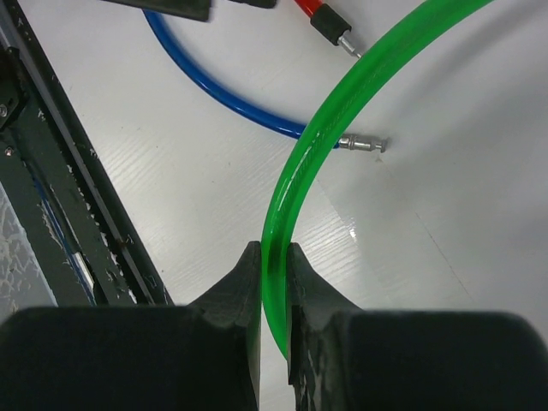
Input: What's the camera depth reading for the spot at pixel x=332, y=241?
Output: It's about 26.0 cm away.
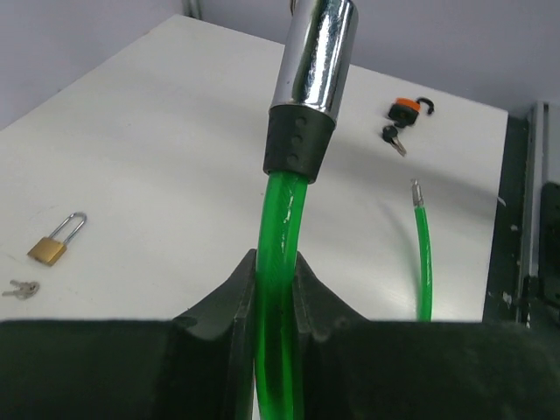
Input: What's the camera depth reading for the spot at pixel x=513, y=252?
Output: It's about 44.2 cm away.
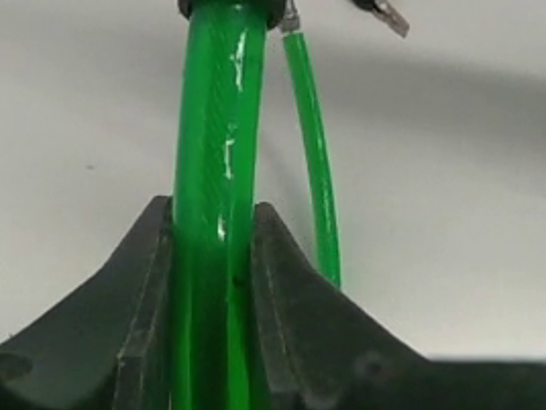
Input: What's the camera depth reading for the spot at pixel x=424, y=145?
Output: It's about 47.3 cm away.
